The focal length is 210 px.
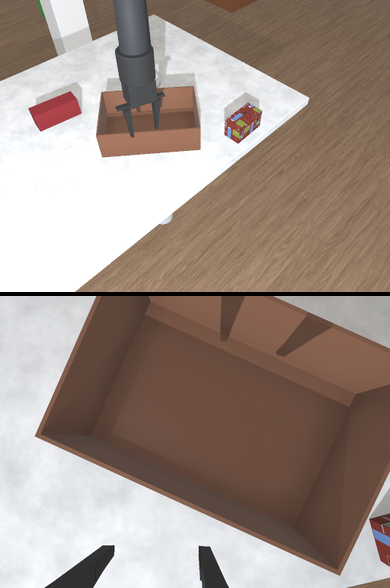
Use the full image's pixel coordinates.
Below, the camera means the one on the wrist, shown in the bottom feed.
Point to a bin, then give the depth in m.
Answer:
[233,414], 0.240 m

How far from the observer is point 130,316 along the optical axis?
0.214m

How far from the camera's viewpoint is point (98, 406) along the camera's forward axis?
0.230 meters

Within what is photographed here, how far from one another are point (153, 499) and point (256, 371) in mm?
187

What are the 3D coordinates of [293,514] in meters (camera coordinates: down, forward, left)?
(0.081, 0.240, -0.111)

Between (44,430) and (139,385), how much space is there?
10.6 cm

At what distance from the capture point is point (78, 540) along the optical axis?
0.812ft

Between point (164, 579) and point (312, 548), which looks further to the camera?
point (164, 579)

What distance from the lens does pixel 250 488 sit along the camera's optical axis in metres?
0.241

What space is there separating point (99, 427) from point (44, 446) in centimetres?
7.0

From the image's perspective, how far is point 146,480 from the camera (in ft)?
0.556

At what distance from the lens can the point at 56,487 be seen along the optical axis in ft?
0.810

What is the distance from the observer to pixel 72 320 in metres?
0.244

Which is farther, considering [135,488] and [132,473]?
[135,488]

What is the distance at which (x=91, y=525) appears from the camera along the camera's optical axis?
247 millimetres

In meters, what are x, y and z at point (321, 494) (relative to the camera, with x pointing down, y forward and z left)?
(0.054, 0.219, -0.130)

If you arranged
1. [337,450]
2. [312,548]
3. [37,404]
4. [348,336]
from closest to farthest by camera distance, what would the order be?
[348,336]
[312,548]
[337,450]
[37,404]

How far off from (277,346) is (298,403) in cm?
6.7
